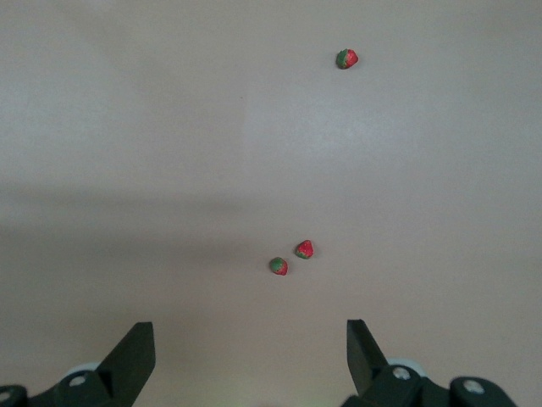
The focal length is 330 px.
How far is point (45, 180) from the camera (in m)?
0.647
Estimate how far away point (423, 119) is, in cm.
61.2
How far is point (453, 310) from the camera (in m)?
0.673
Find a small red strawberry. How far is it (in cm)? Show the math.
Pixel: (347, 57)
Edges: (337, 64), (355, 53)
Apparent span = √((355 - 337)² + (64 - 53)²) = 21 px
Physical span ≈ 3.6 cm
Depth = focal length · physical span / apparent span = 330 · 3.6 / 21 = 56.6 cm
